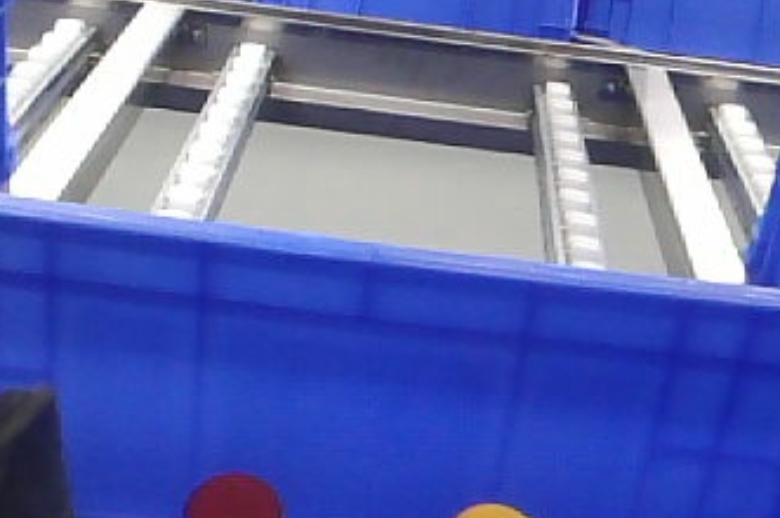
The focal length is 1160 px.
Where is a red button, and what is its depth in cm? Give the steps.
Pixel: (234, 512)
Endpoints: (184, 513), (281, 513)
Apparent size = 281 - 184 = 97 px
Real size ≈ 3.8 cm
Depth = focal length * real size / apparent size = 1160 * 3.8 / 97 = 45.4 cm
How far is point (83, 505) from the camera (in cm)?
54.4
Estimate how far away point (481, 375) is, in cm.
50.5
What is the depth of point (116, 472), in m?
0.54
